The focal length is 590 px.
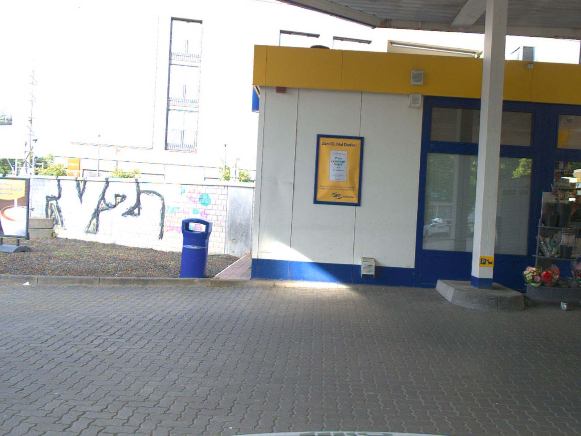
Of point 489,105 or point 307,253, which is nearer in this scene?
point 489,105

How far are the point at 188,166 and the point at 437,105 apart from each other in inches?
1259

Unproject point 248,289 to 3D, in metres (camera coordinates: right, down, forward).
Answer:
(-0.64, 1.03, 9.02)

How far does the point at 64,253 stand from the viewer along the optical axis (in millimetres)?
12946

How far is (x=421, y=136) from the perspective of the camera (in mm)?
9167

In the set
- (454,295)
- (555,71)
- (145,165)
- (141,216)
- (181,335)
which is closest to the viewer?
(181,335)

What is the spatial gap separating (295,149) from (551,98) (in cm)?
407

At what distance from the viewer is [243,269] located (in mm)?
10742

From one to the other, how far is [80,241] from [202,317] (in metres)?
11.7

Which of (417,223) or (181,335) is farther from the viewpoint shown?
(417,223)

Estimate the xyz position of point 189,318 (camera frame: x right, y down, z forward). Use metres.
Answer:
(-1.22, 1.15, 7.17)

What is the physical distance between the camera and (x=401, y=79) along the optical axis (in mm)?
9082

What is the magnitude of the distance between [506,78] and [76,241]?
44.0 feet

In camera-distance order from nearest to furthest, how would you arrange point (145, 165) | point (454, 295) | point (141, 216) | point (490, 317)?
1. point (490, 317)
2. point (454, 295)
3. point (141, 216)
4. point (145, 165)

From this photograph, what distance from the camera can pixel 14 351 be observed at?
5.77 m

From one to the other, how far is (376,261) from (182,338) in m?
3.85

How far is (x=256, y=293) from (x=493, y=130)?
4.10 metres

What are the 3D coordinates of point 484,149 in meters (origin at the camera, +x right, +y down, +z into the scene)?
(2.81, -0.95, 8.36)

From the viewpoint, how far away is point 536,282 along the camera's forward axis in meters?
8.04

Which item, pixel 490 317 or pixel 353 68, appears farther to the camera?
pixel 353 68

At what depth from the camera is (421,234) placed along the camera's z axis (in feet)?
30.2

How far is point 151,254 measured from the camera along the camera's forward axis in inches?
563

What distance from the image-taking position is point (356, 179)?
921cm
